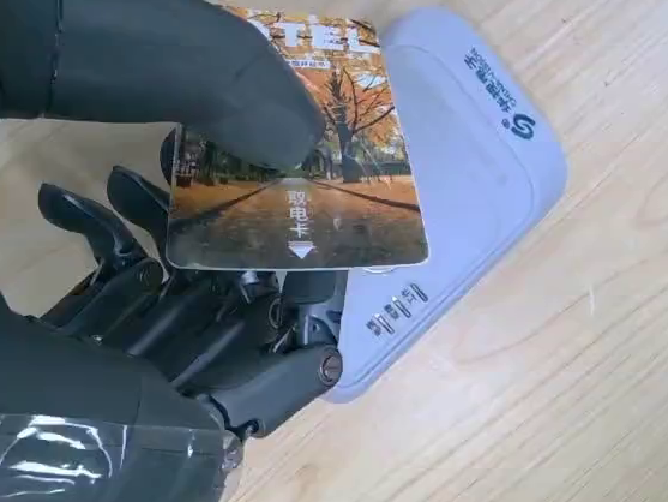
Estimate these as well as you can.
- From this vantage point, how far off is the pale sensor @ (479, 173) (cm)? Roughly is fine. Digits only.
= 18
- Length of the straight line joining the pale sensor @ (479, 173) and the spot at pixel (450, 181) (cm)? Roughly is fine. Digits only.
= 1
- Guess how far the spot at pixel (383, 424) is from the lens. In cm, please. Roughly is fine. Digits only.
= 20
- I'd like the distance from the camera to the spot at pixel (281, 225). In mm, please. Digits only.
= 115
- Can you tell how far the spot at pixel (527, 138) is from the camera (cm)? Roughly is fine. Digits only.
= 19
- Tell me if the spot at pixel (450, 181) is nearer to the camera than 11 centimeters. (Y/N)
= N
